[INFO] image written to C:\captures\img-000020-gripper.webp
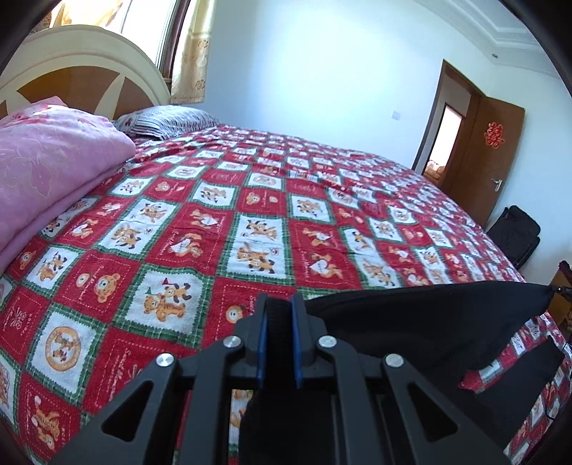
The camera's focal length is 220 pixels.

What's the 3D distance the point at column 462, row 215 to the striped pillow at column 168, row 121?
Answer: 1443 mm.
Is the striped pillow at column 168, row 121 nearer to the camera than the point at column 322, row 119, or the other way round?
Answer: The striped pillow at column 168, row 121.
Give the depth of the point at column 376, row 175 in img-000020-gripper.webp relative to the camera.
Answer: 863 mm.
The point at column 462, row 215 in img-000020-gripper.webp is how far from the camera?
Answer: 791 mm.
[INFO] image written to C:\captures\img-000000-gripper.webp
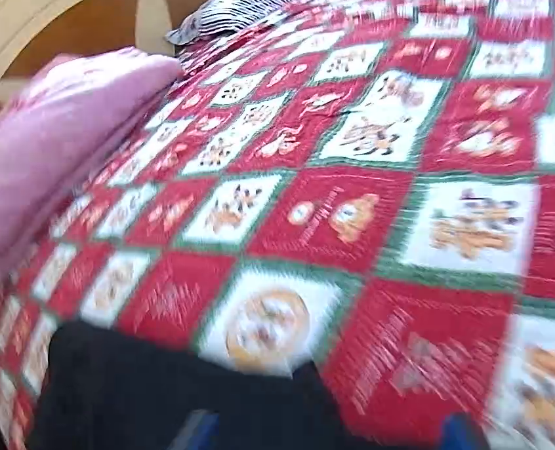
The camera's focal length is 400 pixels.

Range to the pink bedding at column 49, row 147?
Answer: 635 mm.
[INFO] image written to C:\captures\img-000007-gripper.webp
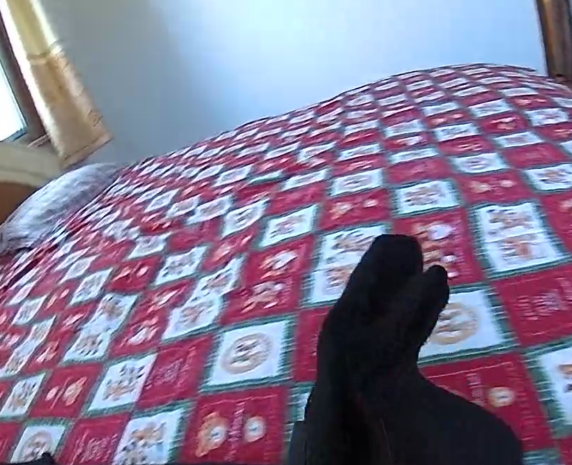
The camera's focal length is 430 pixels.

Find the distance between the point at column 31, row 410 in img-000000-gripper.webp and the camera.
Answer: 331 mm.
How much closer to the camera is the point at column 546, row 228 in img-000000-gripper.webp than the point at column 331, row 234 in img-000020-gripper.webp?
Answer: 195 mm.
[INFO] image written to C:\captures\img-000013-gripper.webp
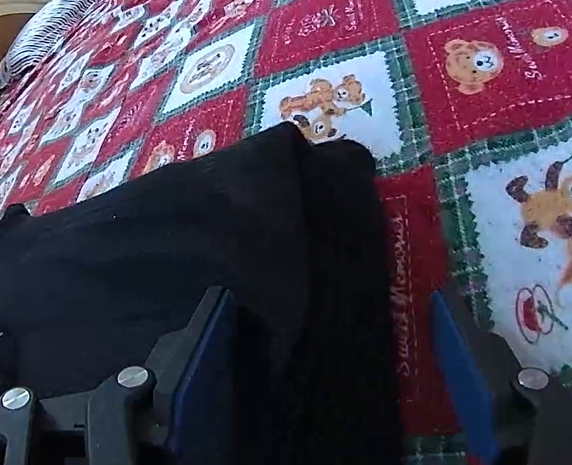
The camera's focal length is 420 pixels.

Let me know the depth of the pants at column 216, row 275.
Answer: 143 mm.
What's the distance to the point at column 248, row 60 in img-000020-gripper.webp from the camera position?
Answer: 1537 mm.
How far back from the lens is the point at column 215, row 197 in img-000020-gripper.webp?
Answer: 400 mm.
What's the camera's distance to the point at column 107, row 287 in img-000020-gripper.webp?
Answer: 186 mm.
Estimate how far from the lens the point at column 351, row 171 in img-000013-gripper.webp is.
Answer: 151 mm.
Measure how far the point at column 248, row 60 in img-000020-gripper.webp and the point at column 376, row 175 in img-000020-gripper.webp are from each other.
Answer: 1753 mm.
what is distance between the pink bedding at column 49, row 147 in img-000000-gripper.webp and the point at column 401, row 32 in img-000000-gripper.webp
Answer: 591 mm.
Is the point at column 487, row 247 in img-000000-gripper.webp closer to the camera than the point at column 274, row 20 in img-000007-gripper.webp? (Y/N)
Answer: Y.
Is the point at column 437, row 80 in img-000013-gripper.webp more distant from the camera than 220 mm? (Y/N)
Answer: N.
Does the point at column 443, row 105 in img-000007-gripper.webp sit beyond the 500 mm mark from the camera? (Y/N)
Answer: Y.
